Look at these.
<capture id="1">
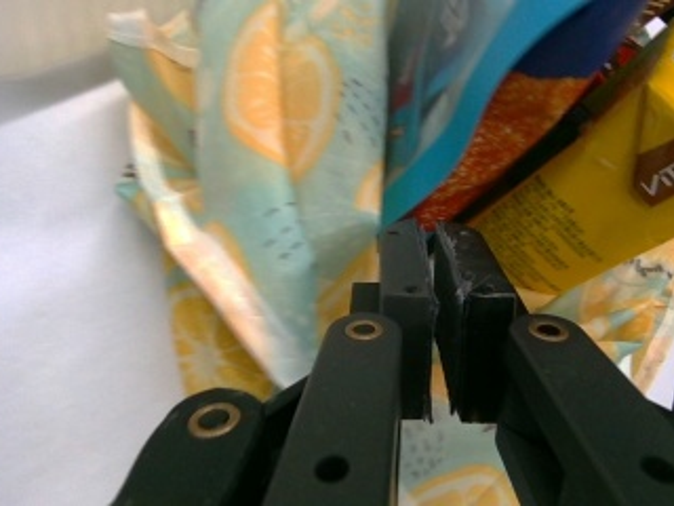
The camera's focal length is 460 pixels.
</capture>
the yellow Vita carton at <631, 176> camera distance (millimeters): 114
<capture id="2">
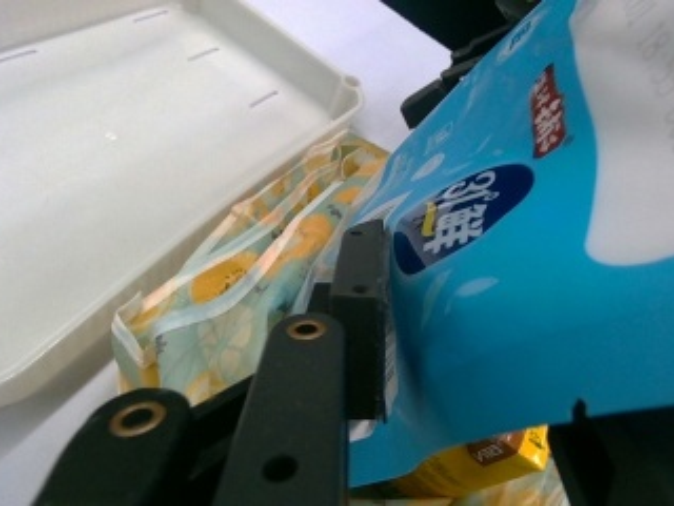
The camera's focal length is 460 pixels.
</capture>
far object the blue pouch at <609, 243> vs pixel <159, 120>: pixel <159, 120>
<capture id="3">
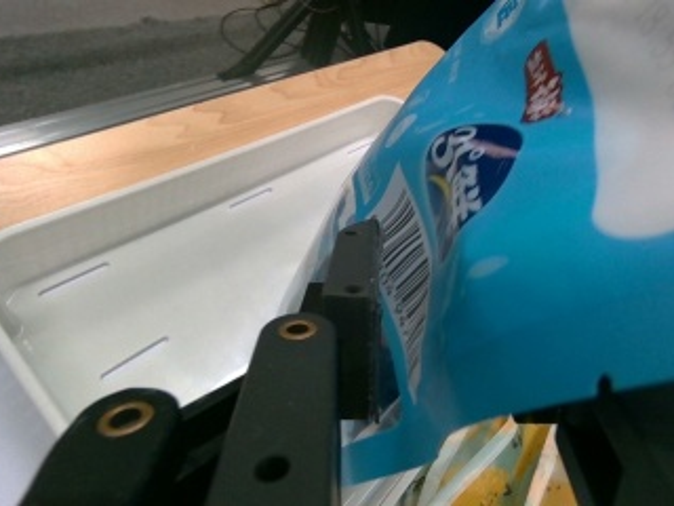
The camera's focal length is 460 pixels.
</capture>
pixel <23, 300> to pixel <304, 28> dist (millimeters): 1512
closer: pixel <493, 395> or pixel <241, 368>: pixel <493, 395>
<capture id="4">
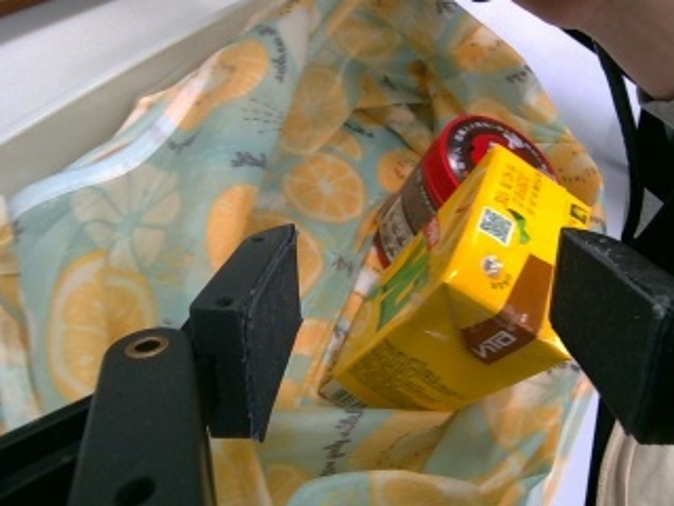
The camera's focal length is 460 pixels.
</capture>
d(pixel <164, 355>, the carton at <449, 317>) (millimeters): 77
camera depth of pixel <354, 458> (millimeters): 155
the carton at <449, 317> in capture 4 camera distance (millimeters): 122
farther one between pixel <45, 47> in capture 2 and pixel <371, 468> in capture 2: pixel <45, 47> in capture 2
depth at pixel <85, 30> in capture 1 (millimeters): 162
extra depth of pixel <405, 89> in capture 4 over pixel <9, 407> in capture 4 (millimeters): 142
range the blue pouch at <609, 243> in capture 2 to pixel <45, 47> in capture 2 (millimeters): 391
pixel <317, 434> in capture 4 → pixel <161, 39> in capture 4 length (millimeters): 235
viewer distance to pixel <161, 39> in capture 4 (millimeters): 268
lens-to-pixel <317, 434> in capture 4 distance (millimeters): 147
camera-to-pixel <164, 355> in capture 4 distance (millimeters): 70
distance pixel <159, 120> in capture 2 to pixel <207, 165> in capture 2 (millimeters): 48
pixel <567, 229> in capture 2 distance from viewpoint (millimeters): 66
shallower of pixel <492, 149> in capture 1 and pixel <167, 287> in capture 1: pixel <492, 149> in capture 1
